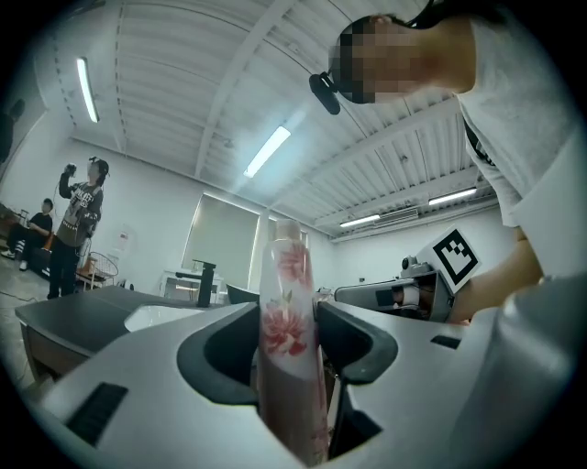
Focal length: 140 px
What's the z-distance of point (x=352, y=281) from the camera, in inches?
~180.9 inches
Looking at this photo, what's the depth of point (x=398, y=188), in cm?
~261.2 centimetres
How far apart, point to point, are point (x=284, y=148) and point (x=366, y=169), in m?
~1.569 metres
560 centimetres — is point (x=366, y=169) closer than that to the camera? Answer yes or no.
yes
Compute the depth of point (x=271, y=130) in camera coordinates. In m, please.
~1.765 metres
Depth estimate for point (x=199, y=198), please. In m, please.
~2.734 metres
